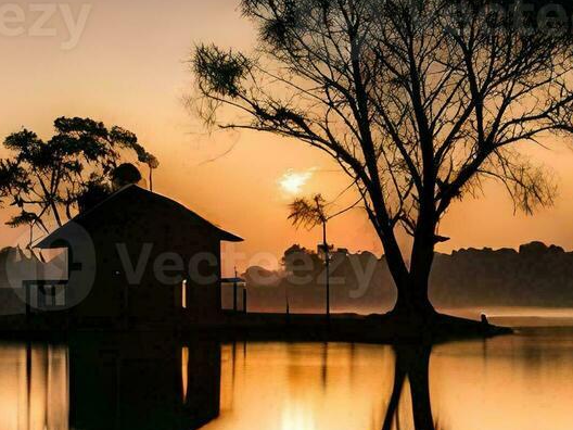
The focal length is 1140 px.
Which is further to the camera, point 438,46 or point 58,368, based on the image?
point 438,46

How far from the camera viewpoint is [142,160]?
77274 mm

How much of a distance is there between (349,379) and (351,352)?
11939 millimetres

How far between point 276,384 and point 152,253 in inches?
1089

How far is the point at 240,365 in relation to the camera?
29064 millimetres

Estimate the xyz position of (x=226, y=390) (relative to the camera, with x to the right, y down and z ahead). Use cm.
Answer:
(-109, 322, 2093)

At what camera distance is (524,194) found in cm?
4262

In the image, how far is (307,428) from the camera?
14.5 metres

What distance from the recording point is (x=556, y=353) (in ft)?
107

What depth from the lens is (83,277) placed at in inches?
1978

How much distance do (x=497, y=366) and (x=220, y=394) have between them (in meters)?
9.39

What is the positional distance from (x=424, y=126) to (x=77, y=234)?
1631cm

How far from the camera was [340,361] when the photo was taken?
99.3 ft

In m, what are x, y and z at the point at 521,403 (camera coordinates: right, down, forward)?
(3.67, 2.94, 17.39)

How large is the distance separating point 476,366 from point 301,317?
27.9 meters

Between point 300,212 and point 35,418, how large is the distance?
96.5ft

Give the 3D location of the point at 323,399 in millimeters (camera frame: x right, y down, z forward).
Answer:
(625, 3070, 18858)

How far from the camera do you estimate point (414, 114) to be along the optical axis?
42879 mm

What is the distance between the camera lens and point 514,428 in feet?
45.7
